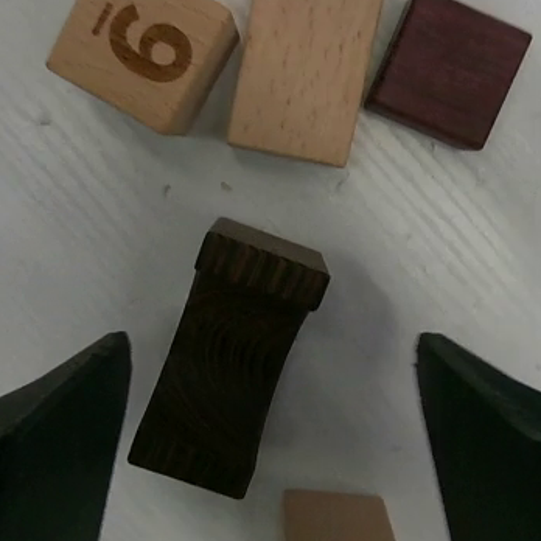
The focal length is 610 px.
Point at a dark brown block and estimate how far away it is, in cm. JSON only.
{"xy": [451, 62], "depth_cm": 14.0}
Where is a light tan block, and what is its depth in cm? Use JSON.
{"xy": [143, 41], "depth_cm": 12.5}
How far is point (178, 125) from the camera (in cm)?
13.5
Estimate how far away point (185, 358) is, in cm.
15.5
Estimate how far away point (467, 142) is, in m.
0.14
